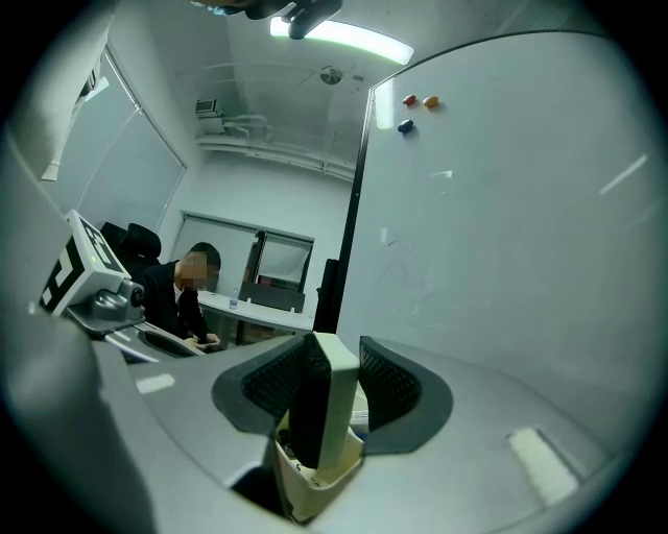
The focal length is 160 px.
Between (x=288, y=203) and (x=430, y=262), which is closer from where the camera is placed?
(x=430, y=262)

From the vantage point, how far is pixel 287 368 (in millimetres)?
73

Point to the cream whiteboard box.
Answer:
(312,488)

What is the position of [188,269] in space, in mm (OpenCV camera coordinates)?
(-809, 36, 682)

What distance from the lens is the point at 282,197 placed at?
6.974ft

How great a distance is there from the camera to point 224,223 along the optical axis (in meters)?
1.999

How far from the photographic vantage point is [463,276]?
11.6 cm

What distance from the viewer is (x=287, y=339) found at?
0.292 ft

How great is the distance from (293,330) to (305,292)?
0.741 metres

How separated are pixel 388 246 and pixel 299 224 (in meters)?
2.111

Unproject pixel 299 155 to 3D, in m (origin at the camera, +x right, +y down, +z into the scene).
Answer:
(-0.511, -1.506, 1.938)

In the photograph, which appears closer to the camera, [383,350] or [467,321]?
[383,350]

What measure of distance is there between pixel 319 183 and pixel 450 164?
7.875 ft

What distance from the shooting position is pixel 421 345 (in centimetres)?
12.7

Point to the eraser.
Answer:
(320, 411)

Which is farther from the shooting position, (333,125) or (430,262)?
(333,125)

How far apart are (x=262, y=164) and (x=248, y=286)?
6.079ft

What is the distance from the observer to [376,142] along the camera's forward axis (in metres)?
0.256

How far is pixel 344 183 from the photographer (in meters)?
2.324
